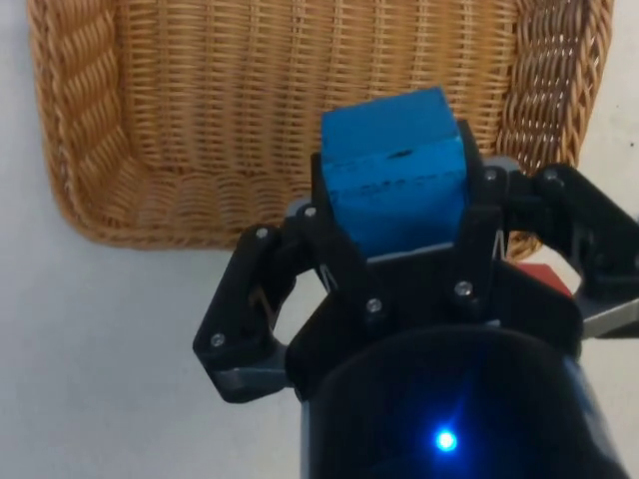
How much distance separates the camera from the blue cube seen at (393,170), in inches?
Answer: 7.2 in
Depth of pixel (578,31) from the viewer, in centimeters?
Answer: 33.2 cm
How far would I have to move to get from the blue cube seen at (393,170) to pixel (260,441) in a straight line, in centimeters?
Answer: 39.5 cm
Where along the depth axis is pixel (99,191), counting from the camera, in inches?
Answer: 14.1 in
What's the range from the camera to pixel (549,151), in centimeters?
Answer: 36.4 cm
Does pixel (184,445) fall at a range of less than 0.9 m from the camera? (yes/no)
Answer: yes
